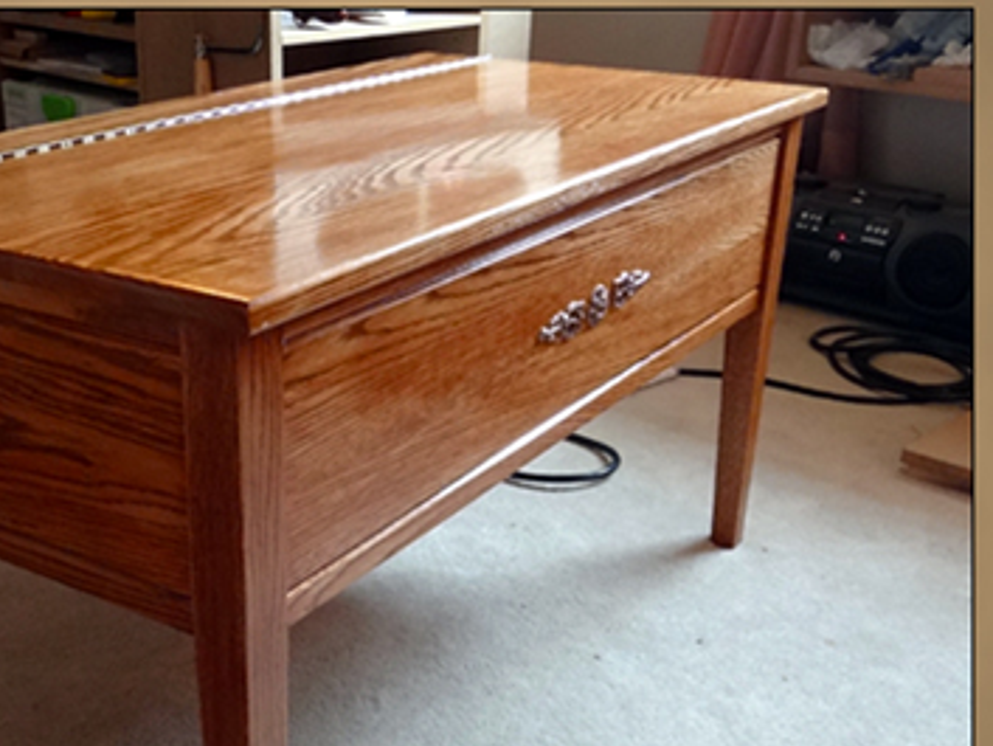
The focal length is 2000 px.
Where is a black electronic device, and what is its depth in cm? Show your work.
Position in the image: (881, 257)
Opposite edges: (789, 223), (971, 288)
Apparent size = sqrt((971 - 789)**2 + (288 - 223)**2) = 193 px
Physical size ~ 30.0 cm
Distance = focal length * physical size / apparent size = 2000 * 30.0 / 193 = 310.9 cm
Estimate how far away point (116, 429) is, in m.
1.635
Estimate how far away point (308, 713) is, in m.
2.127
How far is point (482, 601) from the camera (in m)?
2.322
